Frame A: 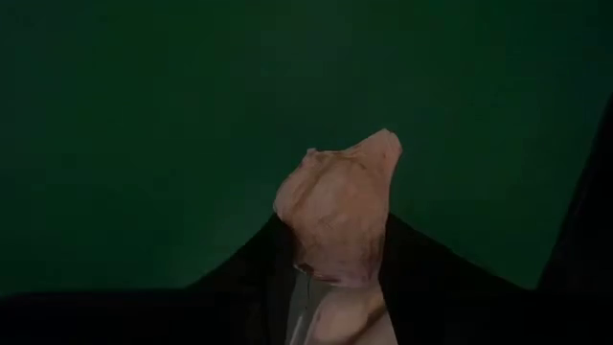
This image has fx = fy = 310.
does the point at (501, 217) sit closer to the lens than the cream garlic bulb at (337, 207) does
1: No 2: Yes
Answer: 1
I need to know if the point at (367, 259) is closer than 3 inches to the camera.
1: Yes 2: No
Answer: 2
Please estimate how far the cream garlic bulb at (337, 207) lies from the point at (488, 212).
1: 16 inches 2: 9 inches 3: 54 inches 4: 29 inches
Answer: 2
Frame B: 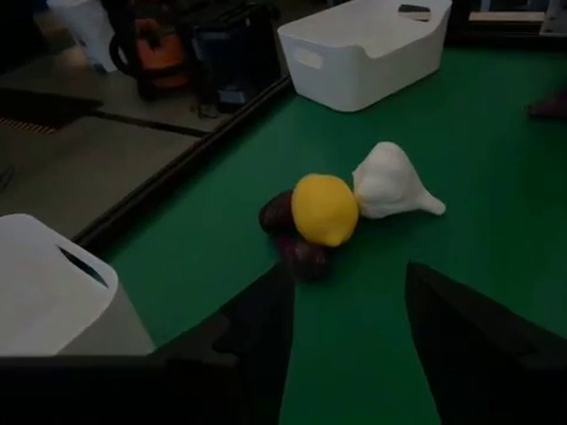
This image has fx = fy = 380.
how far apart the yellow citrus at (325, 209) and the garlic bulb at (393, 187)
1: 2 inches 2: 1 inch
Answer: 1
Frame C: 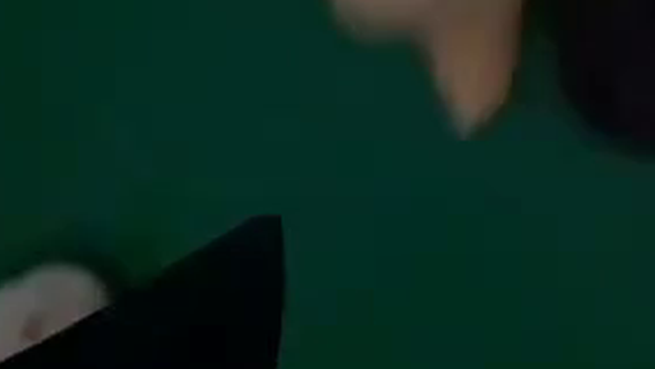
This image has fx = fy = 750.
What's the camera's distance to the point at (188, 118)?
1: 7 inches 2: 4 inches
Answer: 1
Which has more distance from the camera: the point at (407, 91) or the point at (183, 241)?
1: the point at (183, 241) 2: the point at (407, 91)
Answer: 1
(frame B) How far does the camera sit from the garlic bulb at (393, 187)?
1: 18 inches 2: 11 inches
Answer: 2
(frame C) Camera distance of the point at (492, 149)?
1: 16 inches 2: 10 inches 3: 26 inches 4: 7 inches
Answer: 4
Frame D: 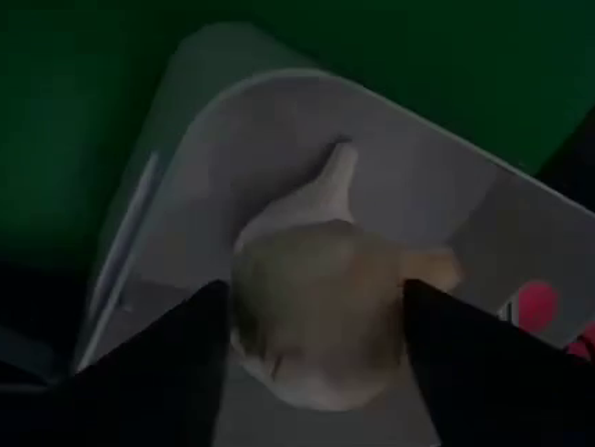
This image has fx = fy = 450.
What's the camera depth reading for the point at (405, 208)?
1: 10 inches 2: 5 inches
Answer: 1
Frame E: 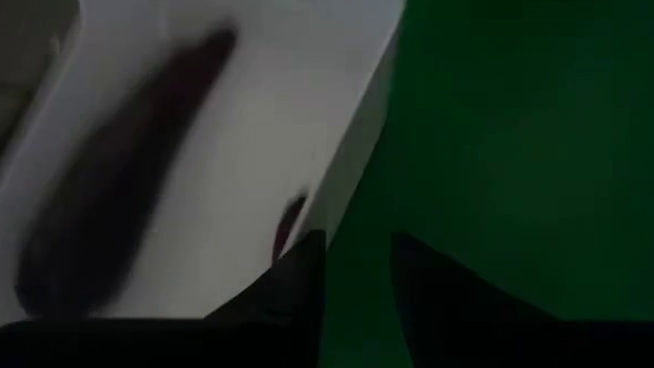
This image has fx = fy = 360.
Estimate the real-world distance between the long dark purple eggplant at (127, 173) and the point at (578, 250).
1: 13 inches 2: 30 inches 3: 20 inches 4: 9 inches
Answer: 4
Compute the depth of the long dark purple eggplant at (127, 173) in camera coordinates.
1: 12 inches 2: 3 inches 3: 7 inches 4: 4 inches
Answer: 3
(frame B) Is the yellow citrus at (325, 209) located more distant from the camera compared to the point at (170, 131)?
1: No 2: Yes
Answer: 1
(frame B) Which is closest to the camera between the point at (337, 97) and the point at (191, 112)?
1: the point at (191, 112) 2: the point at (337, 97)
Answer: 2
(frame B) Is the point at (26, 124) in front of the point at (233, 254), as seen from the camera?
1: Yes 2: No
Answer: 2
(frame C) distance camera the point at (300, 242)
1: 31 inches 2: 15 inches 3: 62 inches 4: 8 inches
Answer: 4
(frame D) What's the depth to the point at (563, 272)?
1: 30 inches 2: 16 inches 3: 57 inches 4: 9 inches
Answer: 4
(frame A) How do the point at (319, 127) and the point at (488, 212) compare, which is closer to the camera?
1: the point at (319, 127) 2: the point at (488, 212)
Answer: 1
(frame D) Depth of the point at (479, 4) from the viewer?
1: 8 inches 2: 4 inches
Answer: 1
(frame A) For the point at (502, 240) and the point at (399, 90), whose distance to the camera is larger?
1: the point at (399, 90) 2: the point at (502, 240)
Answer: 2
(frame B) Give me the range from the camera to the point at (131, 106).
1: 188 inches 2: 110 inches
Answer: 2
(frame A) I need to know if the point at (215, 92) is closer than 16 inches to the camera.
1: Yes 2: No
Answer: 1
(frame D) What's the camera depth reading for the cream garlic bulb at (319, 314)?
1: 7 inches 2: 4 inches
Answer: 2
